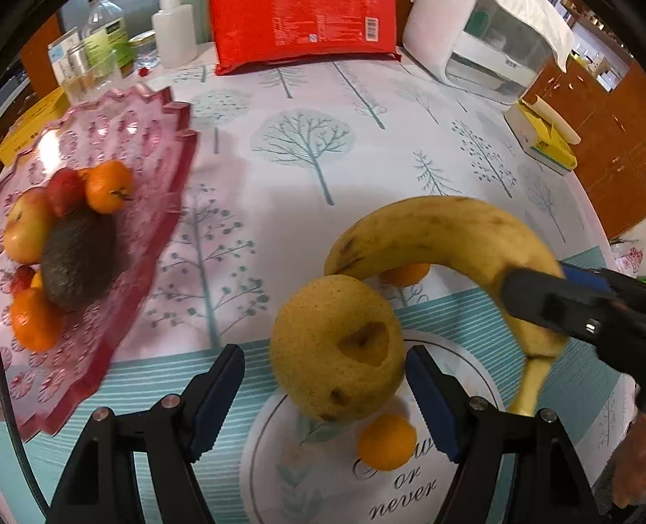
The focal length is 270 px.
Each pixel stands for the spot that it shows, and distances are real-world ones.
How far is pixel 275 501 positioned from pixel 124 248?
0.639 feet

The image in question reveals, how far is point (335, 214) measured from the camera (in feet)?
0.65

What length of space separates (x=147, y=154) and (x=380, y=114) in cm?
23.9

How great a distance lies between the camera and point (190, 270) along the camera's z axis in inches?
6.43

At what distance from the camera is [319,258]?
18.0cm

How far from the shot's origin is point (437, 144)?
25.8 centimetres

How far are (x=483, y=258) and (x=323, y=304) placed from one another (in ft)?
0.23

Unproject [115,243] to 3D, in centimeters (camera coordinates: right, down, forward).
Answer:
(-14.8, -1.7, 14.7)

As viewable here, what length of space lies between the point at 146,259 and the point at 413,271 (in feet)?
0.47

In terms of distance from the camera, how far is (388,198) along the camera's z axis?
0.21m

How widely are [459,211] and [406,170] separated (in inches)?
5.81

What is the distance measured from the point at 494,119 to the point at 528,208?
0.655ft

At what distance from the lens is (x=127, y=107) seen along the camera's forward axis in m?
0.15

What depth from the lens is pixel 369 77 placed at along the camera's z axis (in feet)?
0.99

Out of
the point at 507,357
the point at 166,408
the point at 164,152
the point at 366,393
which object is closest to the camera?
the point at 166,408

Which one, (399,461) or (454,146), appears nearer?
(399,461)

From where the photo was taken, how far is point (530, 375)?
78mm

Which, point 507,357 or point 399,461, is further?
point 507,357

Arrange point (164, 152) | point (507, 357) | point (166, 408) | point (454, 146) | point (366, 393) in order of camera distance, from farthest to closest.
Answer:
point (454, 146) → point (507, 357) → point (164, 152) → point (366, 393) → point (166, 408)

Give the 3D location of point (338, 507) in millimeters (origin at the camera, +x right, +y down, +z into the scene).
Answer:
(10, 155, 114)

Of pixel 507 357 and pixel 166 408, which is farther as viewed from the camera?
pixel 507 357

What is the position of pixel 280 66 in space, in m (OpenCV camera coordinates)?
(-0.056, -0.270, 0.287)

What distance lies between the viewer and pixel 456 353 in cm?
16.7
